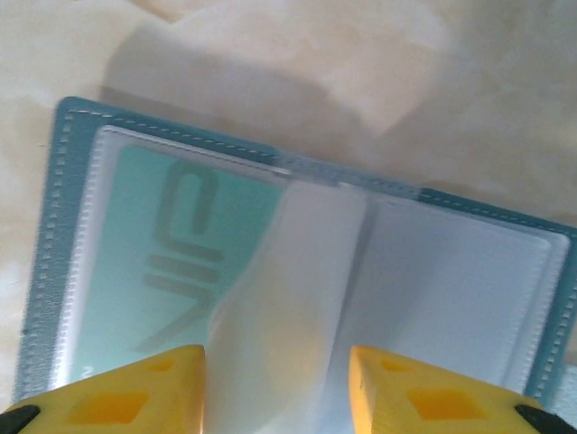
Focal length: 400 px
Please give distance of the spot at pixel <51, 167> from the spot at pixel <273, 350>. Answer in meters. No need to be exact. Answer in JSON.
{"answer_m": 0.08}
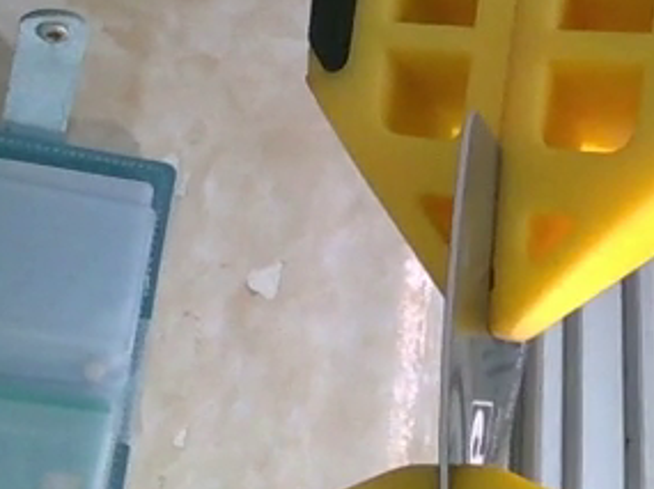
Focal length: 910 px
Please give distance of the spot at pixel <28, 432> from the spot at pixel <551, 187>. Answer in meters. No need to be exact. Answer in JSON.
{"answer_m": 0.24}
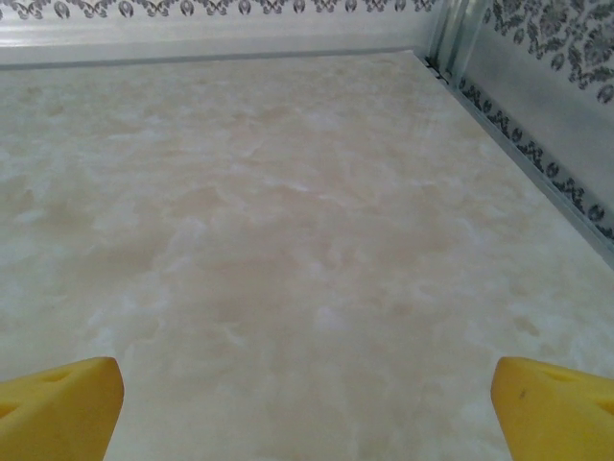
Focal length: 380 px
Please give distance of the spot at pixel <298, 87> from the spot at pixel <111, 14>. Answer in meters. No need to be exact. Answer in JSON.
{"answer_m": 0.21}
